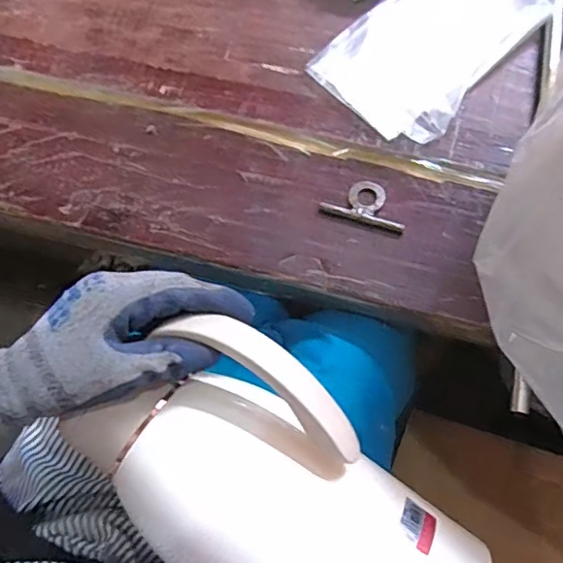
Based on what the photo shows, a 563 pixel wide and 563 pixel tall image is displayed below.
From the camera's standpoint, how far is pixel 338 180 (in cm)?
48.6

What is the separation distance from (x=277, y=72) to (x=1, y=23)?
0.254 meters

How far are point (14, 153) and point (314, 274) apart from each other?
281 mm

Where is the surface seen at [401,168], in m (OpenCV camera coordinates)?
(0.104, -0.097, 0.488)

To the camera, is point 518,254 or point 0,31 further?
point 0,31

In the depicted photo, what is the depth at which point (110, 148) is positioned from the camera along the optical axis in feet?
1.673

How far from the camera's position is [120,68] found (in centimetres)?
53.4

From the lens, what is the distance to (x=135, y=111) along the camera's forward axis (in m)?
0.519

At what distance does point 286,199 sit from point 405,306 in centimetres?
13.5

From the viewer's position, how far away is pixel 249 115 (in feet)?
1.670

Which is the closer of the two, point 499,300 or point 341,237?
point 499,300

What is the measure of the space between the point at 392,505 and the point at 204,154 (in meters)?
0.321

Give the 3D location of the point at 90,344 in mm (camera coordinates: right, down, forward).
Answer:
(-107, 36, 327)

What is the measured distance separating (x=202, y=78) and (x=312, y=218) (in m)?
0.169

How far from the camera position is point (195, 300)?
0.348m

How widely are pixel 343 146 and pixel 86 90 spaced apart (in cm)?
23.5

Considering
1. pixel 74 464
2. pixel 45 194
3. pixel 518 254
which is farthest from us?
pixel 45 194

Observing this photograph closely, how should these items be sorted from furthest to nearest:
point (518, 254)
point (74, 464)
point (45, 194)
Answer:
point (45, 194) > point (74, 464) > point (518, 254)

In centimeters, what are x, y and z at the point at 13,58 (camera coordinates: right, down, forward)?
(-23.9, -19.9, 54.0)

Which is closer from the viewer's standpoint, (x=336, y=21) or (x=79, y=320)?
(x=79, y=320)

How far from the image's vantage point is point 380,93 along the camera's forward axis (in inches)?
19.91

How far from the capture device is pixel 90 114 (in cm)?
52.3

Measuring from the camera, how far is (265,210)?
19.12 inches
